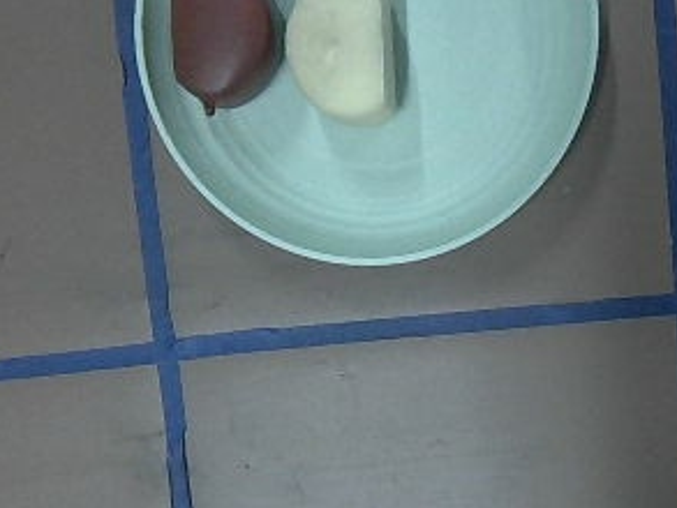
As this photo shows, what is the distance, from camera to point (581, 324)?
0.48 metres

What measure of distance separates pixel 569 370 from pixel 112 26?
0.853 feet

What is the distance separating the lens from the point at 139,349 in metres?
0.51

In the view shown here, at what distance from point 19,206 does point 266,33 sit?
0.14 m

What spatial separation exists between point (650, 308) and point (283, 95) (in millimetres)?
192

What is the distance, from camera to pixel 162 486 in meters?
0.51

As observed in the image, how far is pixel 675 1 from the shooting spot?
47.3cm

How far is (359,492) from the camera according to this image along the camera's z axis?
495 mm

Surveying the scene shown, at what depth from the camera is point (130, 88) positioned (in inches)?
20.32

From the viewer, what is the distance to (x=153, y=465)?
0.51 meters

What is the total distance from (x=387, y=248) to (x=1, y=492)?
21.9 cm

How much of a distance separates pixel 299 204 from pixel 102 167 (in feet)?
0.30

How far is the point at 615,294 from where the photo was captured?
476mm

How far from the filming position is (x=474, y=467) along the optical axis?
486mm

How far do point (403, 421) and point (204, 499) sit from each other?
0.331ft

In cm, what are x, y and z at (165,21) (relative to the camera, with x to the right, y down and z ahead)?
(-7.4, -10.0, 49.6)

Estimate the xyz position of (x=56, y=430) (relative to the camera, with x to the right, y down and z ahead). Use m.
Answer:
(-0.131, 0.084, 0.520)

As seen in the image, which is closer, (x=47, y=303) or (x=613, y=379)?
(x=613, y=379)

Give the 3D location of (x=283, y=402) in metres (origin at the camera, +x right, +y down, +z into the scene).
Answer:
(-0.026, 0.069, 0.502)
